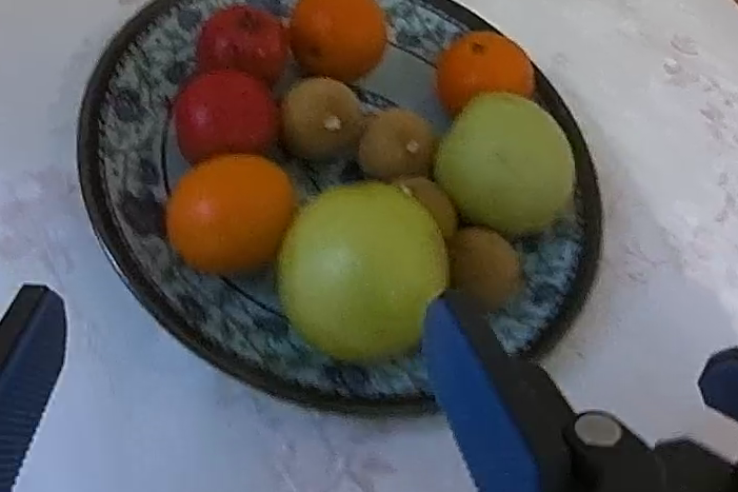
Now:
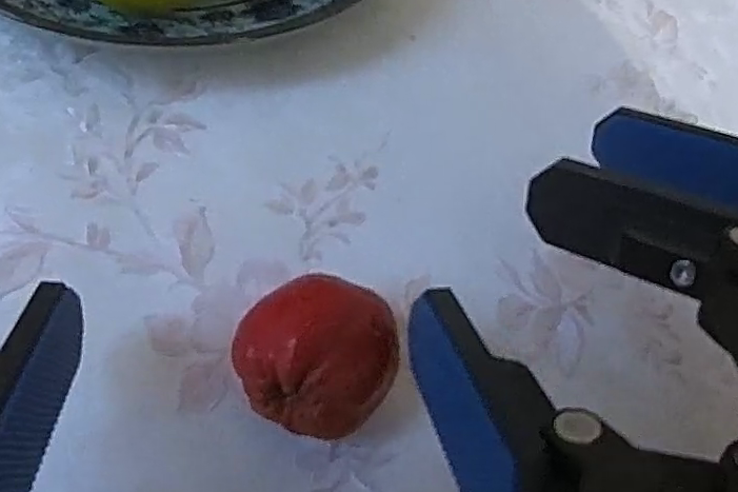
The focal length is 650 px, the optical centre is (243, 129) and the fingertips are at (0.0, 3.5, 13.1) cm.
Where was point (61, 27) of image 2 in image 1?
[264, 378]
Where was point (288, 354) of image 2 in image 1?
out of view
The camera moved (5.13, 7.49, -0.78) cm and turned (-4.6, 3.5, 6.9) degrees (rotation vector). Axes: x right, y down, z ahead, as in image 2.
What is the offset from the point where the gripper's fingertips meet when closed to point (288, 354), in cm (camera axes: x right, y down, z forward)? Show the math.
Match in image 1: out of view, so can't triangulate
Depth by eye ≈ 11.2 cm
Right of the camera = (x - centre x) × depth / focal length = (288 - 243) × 11.2 / 650 = 0.8 cm
Down from the camera = (y - centre y) × depth / focal length = (354 - 129) × 11.2 / 650 = 3.9 cm
Offset = (right, down, depth) - fingertips = (0.8, 3.9, 11.2) - (0.0, 3.5, 13.1) = (0.8, 0.4, -1.9) cm
Between the fingers? yes
